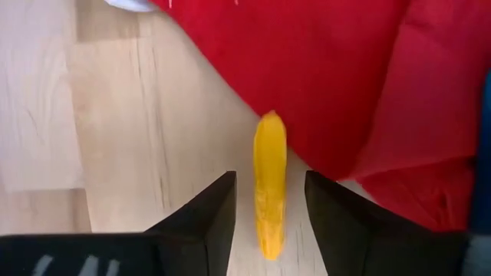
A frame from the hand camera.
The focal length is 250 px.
<question>The red cloth seen at (x=365, y=68) - right of the hand or not? Answer yes or no.</question>
<answer>Yes.</answer>
<question>How far should the fingers shift up or down, in the wrist frame, to be in line with the red cloth seen at (x=365, y=68)? Answer in a sentence.</question>
<answer>Jog 47 millimeters up.</answer>
<question>How far forward must the end effector still travel before its fingertips come level with the red cloth seen at (x=365, y=68)? Tell me briefly.</question>
<answer>6 millimeters along the approach axis.</answer>
